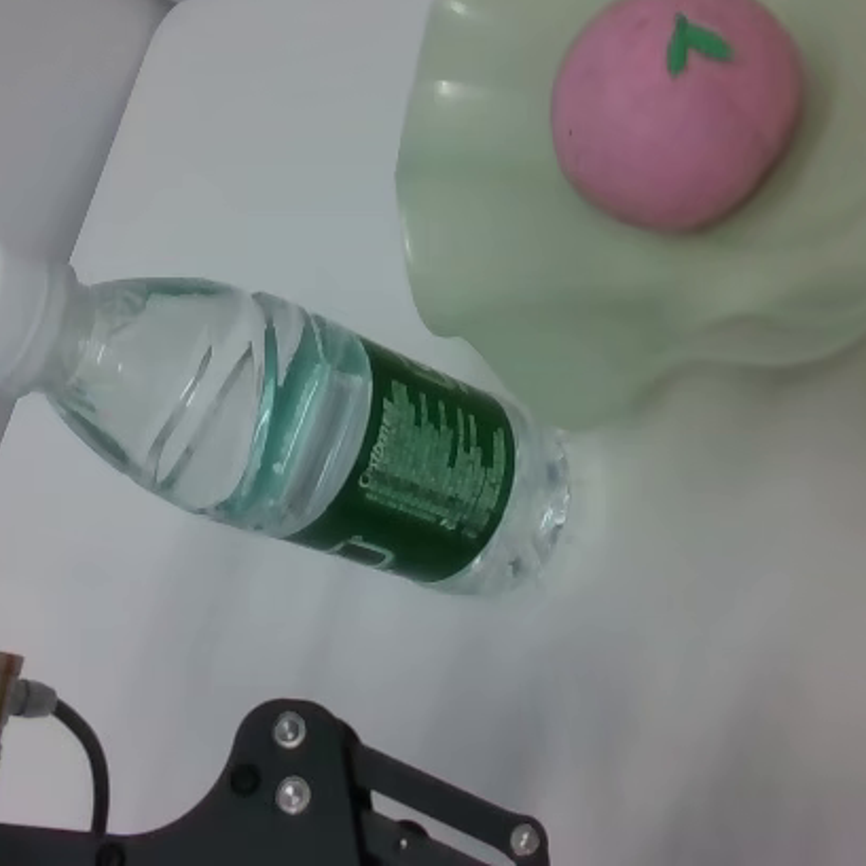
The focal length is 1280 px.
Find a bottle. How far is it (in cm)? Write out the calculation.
Pixel: (322, 454)
Edge pixels: (217, 519), (289, 302)
Size in pixels = sqrt((289 - 217)**2 + (519 - 302)**2) = 229 px
Actual size ~ 5.8 cm
Distance = focal length * actual size / size in pixels = 1280 * 5.8 / 229 = 32.4 cm
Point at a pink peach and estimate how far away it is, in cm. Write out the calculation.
Pixel: (678, 102)
Edge pixels: (595, 204), (754, 0)
Size in pixels = sqrt((754 - 595)**2 + (204 - 0)**2) = 259 px
Actual size ~ 6.6 cm
Distance = focal length * actual size / size in pixels = 1280 * 6.6 / 259 = 32.6 cm
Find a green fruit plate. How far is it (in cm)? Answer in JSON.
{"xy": [553, 318], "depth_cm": 35.4}
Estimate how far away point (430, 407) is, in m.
0.339
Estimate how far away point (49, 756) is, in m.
0.554
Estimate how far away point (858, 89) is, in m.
0.343
